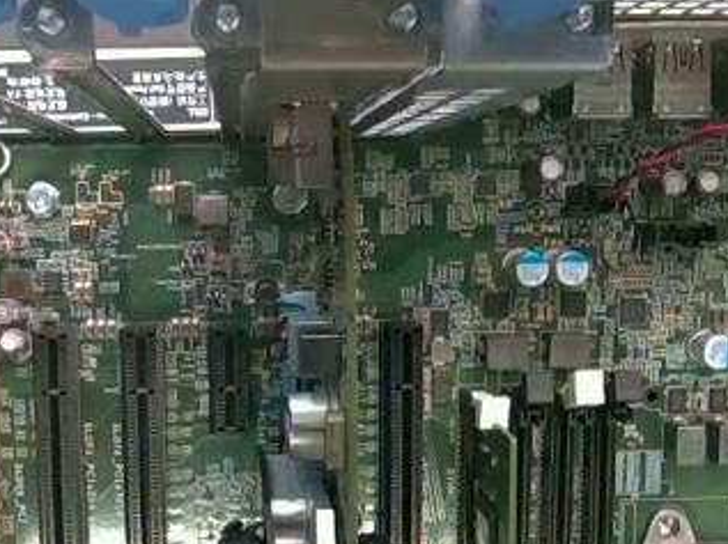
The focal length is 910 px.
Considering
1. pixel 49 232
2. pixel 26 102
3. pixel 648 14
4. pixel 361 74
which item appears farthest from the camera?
pixel 49 232

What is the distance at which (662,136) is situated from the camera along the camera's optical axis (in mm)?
224

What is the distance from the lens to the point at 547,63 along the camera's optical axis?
0.11m

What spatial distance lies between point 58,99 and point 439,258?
10.4 cm

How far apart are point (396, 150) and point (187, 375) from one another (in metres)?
0.07

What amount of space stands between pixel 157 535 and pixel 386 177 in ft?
0.34

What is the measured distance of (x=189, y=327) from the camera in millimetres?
213

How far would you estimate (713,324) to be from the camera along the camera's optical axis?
230 mm

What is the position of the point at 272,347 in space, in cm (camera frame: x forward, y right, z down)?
(21.6, -2.2, 1.8)

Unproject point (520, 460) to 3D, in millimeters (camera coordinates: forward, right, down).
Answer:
(220, 36, 45)

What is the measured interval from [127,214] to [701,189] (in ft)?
0.44

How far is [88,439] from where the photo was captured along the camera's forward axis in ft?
0.69

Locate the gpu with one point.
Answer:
(336,480)

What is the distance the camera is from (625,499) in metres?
0.23

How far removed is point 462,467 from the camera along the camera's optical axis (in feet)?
0.73

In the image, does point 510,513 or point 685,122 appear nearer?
point 510,513

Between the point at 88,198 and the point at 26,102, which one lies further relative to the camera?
the point at 88,198

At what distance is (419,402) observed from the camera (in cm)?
21.8
